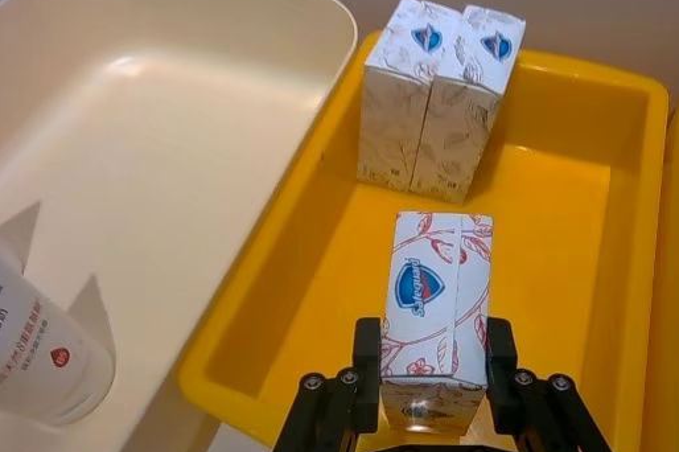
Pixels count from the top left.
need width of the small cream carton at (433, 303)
0.032 meters.
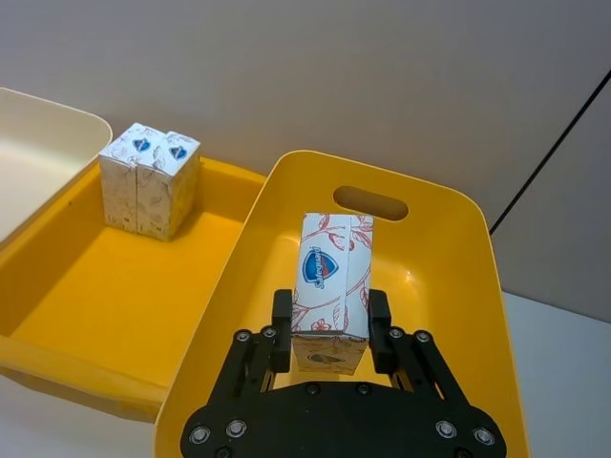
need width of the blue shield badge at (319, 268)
0.013 meters.
